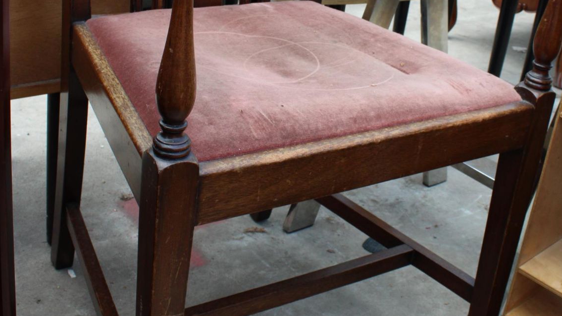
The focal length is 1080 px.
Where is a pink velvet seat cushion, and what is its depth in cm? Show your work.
Pixel: (292, 74)
Edges: (110, 62), (517, 97)
Span in the image = √((517 - 110)² + (97 - 62)²) = 409 px
True span ≈ 52.0 cm
Depth = focal length · true span / span in the image = 1080 · 52.0 / 409 = 137.3 cm
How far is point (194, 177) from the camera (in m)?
1.18
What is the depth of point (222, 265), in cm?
183.4
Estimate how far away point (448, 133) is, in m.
1.36
